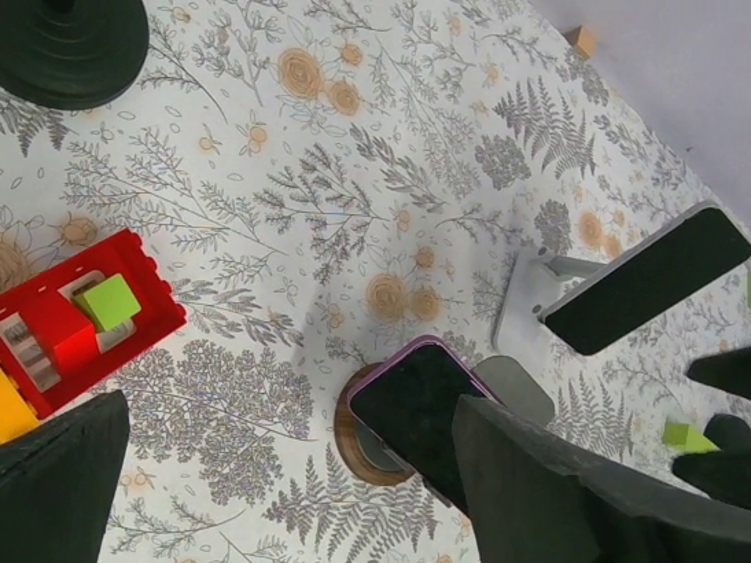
If a gradient fades the image to black at its bottom edge, which of the green block @ (109, 302) or the phone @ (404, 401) would be dimmed more?
Answer:
The phone
Seen from the camera, to align the gripper with the phone, should I move the phone left or right?
Answer:
Left
Suppose the picture is rotated 360 degrees. Which side of the gripper would the phone then be on, left or right?
Answer:
Right
To retreat from the green block @ (109, 302), should a gripper at the image's centre head right or left in the picture?
Answer:
Right
